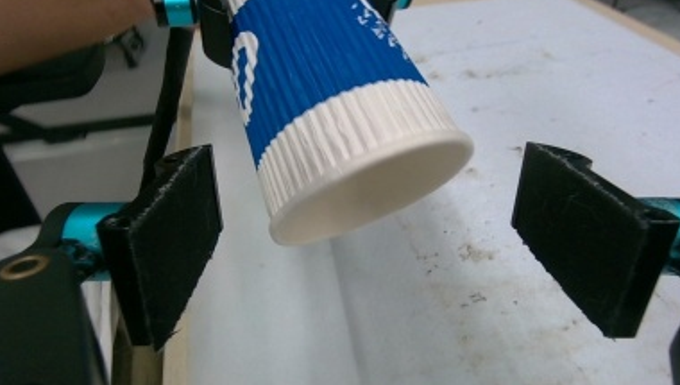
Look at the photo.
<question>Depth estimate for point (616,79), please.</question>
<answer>Approximately 38 centimetres.</answer>
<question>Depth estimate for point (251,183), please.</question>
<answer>Approximately 30 centimetres.</answer>
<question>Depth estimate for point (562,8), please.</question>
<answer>Approximately 51 centimetres.</answer>
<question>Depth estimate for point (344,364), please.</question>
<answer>Approximately 20 centimetres.</answer>
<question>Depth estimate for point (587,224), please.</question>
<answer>Approximately 8 centimetres.</answer>
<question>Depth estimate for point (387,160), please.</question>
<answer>Approximately 11 centimetres.</answer>
